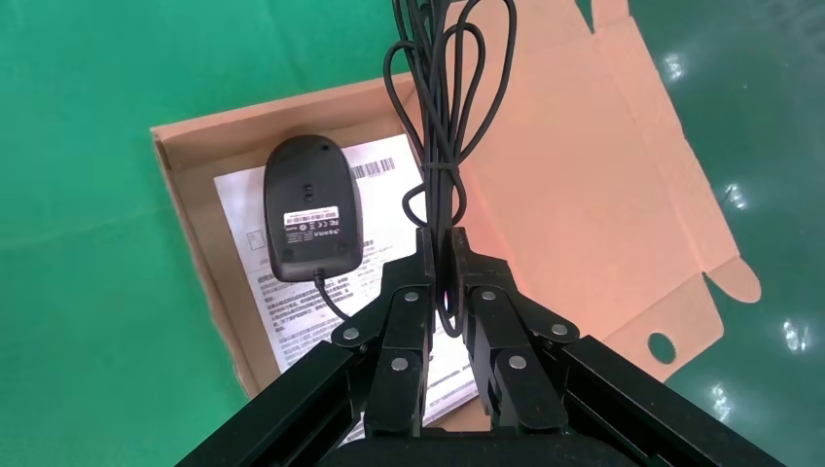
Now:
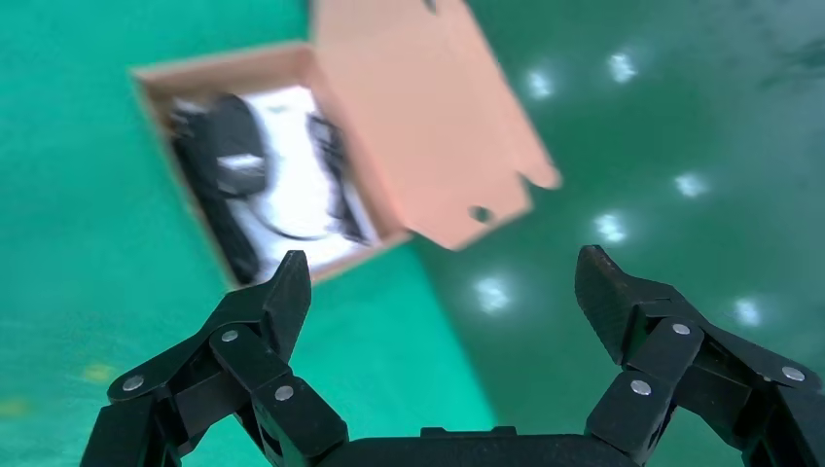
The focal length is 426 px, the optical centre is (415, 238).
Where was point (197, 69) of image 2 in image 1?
[249, 118]
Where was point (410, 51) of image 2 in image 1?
[563, 87]
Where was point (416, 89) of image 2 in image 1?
[572, 148]
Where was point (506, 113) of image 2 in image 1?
[689, 182]
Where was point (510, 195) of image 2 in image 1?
[700, 313]
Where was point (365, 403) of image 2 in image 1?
out of view
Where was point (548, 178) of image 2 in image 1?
[748, 283]
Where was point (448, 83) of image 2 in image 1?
[614, 137]
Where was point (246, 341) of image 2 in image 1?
on the gripper
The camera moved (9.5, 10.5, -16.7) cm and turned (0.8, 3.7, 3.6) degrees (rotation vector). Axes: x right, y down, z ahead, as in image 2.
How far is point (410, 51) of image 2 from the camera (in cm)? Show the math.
Match in image 1: (563, 87)
Lens distortion: small
Without the rotation = (563, 87) rotated by (-0.8, -3.7, -3.6) degrees = (523, 89)
Parallax in x = 523 - 410 = 113 px
Pixels from centre = 523 - 415 = 108 px
Depth = (focal length * move right - pixels from centre * move ahead) / parallax = (426 * 9.5 - 108 * (-16.7)) / 113 = (4047 - (-1803.6)) / 113 = 5850.6 / 113 = 51.8 cm
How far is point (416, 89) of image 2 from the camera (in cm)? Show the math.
Match in image 1: (572, 148)
Lens distortion: small
Without the rotation = (572, 148) rotated by (-0.8, -3.7, -3.6) degrees = (535, 147)
Parallax in x = 535 - 416 = 119 px
Pixels from centre = 535 - 415 = 120 px
Depth = (focal length * move right - pixels from centre * move ahead) / parallax = (426 * 9.5 - 120 * (-16.7)) / 119 = (4047 - (-2004)) / 119 = 6051 / 119 = 50.8 cm
